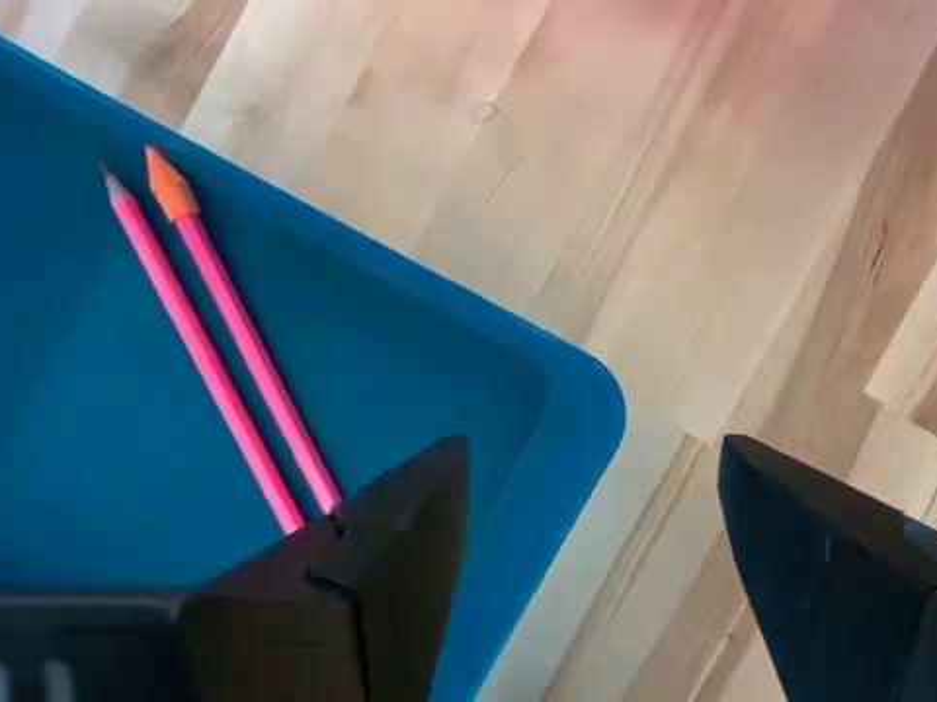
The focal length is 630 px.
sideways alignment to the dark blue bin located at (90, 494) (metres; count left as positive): +0.173
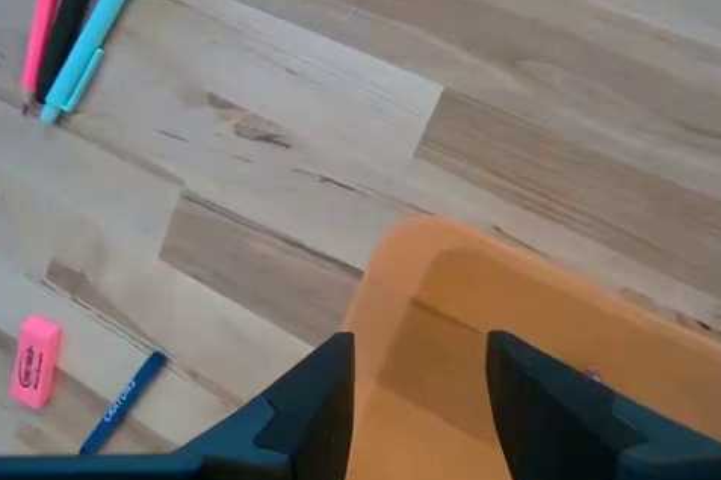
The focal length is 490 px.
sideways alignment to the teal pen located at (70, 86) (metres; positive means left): +0.175
